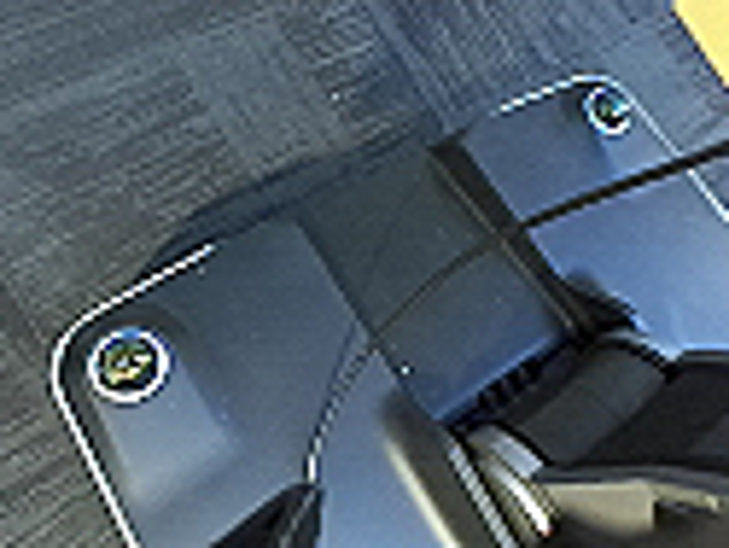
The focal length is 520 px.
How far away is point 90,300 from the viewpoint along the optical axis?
25.94 inches

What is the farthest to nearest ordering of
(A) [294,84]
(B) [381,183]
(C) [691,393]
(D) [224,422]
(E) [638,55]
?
(E) [638,55], (A) [294,84], (B) [381,183], (D) [224,422], (C) [691,393]

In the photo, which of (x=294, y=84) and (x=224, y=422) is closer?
(x=224, y=422)

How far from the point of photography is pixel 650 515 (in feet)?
0.86

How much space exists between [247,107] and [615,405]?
0.63 meters

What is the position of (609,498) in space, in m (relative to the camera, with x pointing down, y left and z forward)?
(0.125, -0.136, 0.281)

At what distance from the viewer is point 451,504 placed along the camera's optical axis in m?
0.39

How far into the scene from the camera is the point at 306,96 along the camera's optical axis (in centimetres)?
79.8

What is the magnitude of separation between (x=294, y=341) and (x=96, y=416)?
0.511 feet

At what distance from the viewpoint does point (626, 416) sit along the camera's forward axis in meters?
0.35

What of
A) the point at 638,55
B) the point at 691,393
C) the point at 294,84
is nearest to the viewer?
the point at 691,393

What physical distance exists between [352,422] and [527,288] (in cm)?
22.2

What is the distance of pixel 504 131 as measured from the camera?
21.43 inches

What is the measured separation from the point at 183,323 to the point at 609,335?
35.1 centimetres

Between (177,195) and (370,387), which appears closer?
(370,387)

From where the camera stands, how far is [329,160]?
78.3 centimetres

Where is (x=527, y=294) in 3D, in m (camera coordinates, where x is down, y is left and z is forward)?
(0.020, -0.162, 0.510)

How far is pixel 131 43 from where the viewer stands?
0.75 metres

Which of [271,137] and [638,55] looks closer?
[271,137]

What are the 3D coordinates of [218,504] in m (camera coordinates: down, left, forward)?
(0.171, 0.108, 0.386)

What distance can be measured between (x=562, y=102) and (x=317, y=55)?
1.348 ft

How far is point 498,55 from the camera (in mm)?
906

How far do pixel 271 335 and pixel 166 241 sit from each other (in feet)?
1.09
